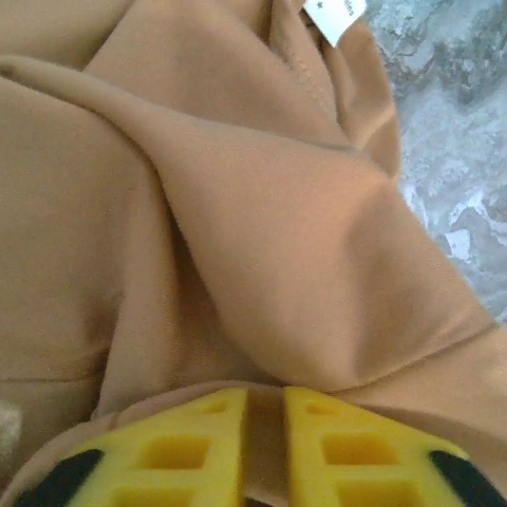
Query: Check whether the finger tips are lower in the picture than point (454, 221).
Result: Yes.
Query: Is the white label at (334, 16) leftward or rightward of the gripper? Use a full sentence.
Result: To grasp the white label at (334, 16), the jaws have to slide right.
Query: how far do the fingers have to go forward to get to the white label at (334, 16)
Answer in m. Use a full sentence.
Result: The gripper's remaining advance to be level with the white label at (334, 16) is 0.10 metres.
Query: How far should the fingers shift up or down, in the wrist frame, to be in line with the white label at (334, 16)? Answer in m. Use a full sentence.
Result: The gripper's vertical error to the white label at (334, 16), expressed in its own frame, is 0.08 metres up.
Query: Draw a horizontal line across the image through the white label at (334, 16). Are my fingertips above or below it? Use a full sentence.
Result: The fingertips appear below the white label at (334, 16) in the image.
